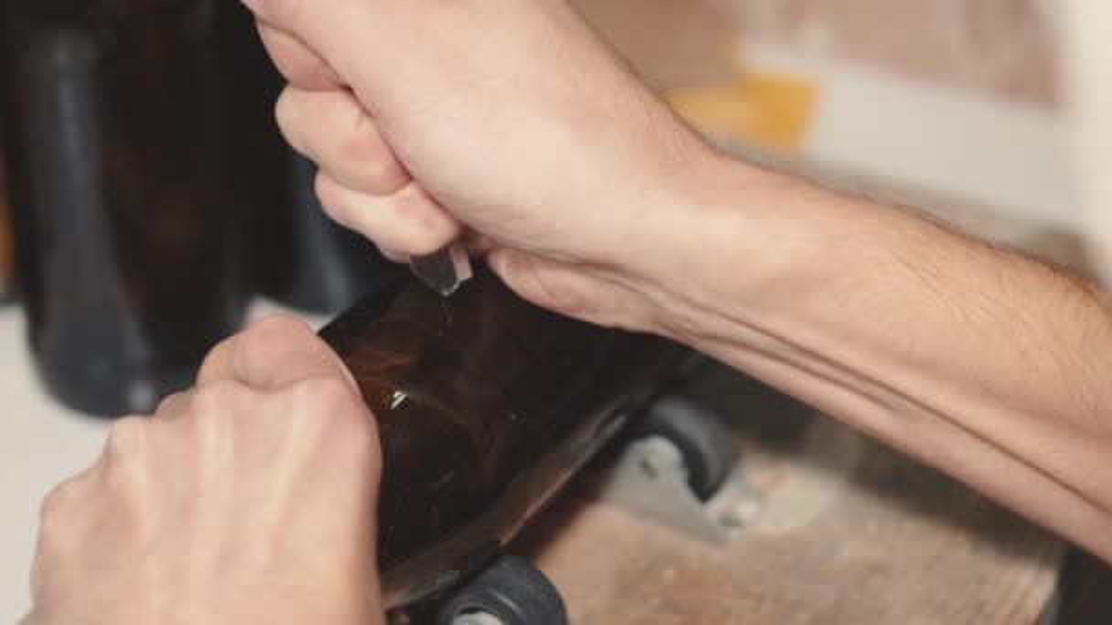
Q: Tell me the distance from the camera to the surface at column 430, row 406. Answer in cm. Just the number.
A: 70.3
Q: Let me know the depth of the dark brown glass bottle at column 480, row 417. Answer in cm. Just the number.
A: 71.3
Q: Give the depth of the black roller wheel at column 694, row 441 relative to the camera. Answer in cm. Just the number.
A: 80.0
Q: How far off is the metal bracket at column 673, row 496 from whoever took this picture? Answer in cm. Just the number.
A: 79.4
Q: What's the depth of the surface at column 439, row 505 in this frame? Answer in cm. Just the number.
A: 70.0
Q: Quick one: depth of the surface at column 542, row 236? Answer in cm. Just the number.
A: 71.9
